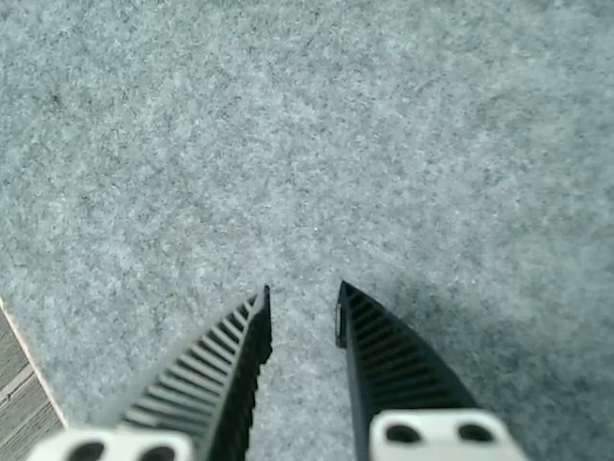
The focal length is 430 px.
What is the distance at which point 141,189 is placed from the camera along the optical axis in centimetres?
18.0

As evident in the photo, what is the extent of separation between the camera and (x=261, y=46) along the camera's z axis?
17.8 cm

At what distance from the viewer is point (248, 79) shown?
0.176m

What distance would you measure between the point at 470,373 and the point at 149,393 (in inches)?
3.84

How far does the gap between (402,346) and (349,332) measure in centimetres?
1.3

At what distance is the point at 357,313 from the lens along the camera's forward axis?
0.114 m

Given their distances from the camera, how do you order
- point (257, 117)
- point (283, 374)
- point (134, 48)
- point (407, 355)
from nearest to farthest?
point (407, 355) < point (283, 374) < point (257, 117) < point (134, 48)

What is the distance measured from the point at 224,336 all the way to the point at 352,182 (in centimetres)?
7.8

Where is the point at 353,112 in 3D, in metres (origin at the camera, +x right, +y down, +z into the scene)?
(0.018, -0.045, 0.162)

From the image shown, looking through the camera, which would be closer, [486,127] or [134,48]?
[486,127]

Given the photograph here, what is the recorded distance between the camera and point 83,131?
193 mm

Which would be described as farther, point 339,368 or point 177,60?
point 177,60

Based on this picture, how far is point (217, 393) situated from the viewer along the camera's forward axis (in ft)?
0.283

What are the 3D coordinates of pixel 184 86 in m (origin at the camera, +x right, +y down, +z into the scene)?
(-0.051, -0.061, 0.184)

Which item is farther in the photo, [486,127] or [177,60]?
[177,60]

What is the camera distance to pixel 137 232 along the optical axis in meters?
0.176

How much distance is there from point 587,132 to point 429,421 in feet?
0.384

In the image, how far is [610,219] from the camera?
0.441 ft

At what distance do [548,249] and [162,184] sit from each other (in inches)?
5.63

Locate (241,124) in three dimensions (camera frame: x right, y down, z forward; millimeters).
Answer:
(-26, -43, 173)

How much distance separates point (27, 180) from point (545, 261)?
0.694 ft

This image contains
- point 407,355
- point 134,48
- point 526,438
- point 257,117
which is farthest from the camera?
point 134,48

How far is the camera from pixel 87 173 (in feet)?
0.617
